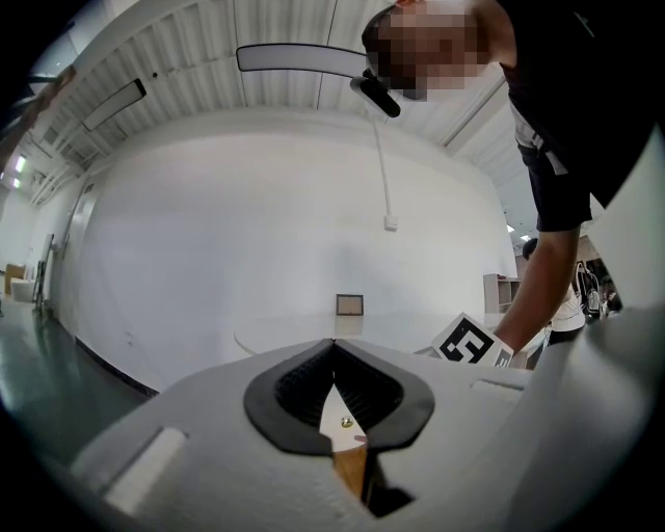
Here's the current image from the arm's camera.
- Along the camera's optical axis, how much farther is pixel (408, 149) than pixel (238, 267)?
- 0.51 m
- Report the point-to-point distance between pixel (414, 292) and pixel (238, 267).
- 1.15 m
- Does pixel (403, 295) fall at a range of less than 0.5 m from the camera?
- No
